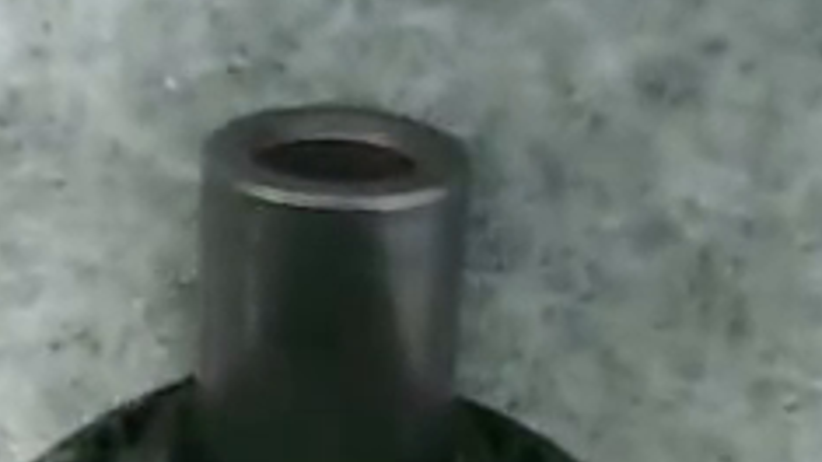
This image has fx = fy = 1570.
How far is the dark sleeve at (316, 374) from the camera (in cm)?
11.1
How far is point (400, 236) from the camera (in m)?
0.106
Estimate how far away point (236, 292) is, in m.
0.108
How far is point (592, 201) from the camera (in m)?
0.123
